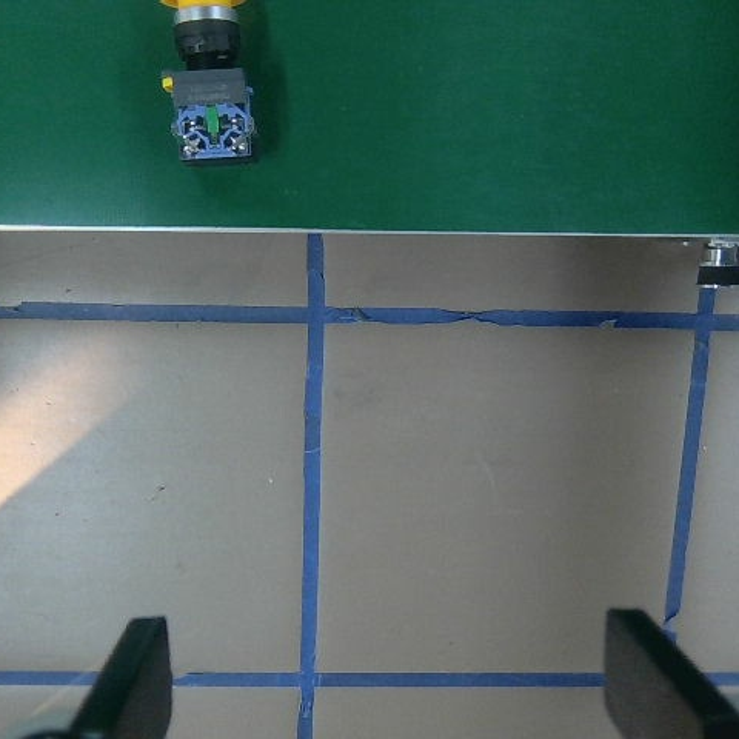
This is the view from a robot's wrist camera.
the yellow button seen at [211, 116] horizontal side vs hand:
Left
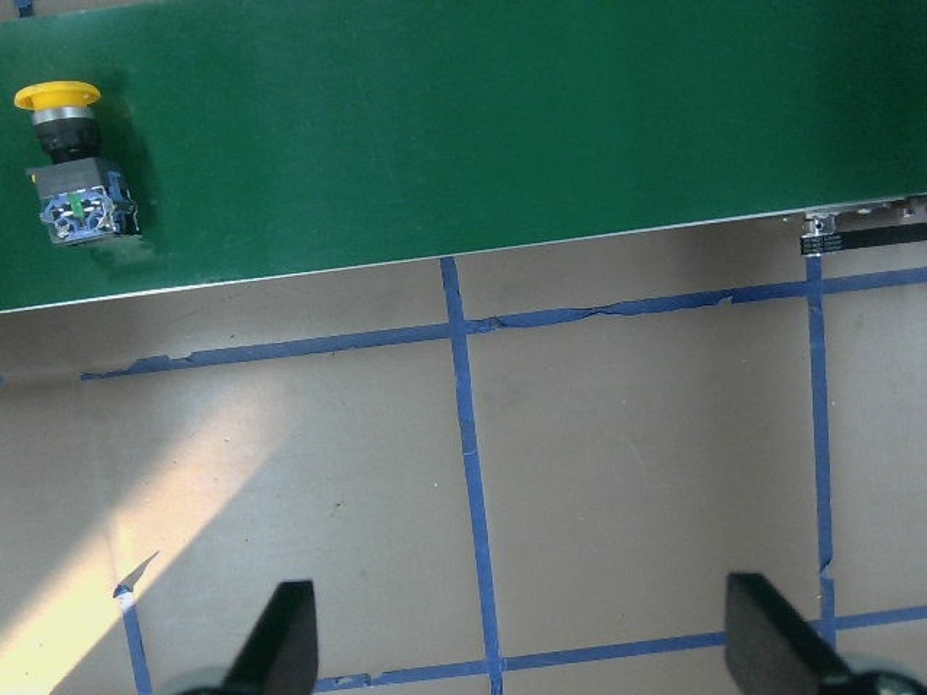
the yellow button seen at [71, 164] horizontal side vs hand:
Left
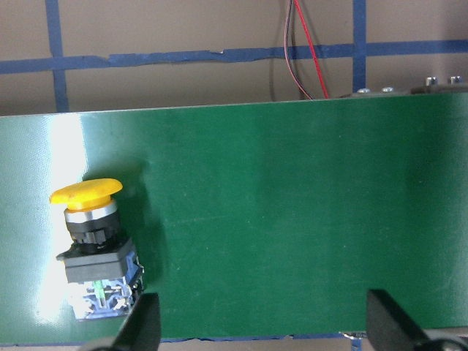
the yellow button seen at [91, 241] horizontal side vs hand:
Left
